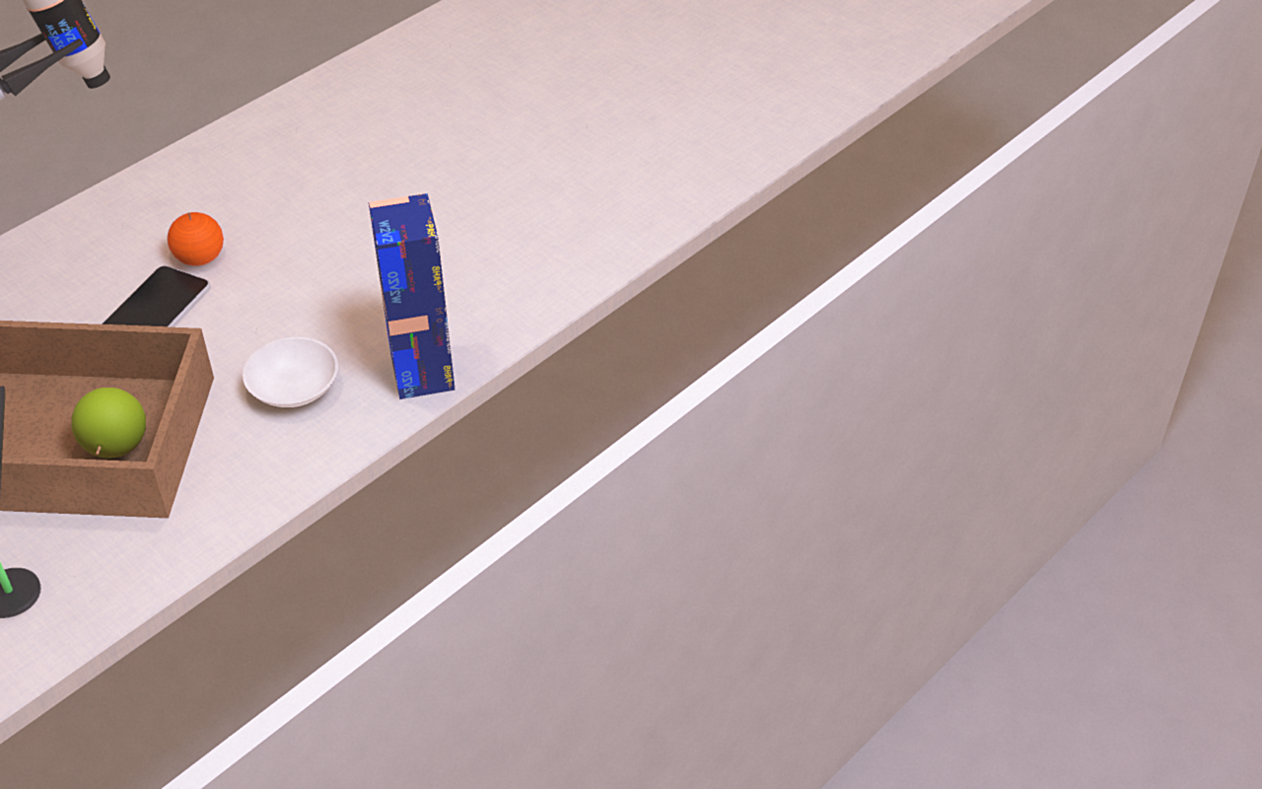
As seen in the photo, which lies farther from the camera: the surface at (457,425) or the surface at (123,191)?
the surface at (457,425)
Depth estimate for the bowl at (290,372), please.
6.0 feet
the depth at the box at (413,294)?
5.6 feet
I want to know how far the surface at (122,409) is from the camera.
5.6 feet
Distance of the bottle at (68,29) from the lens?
6.3 feet
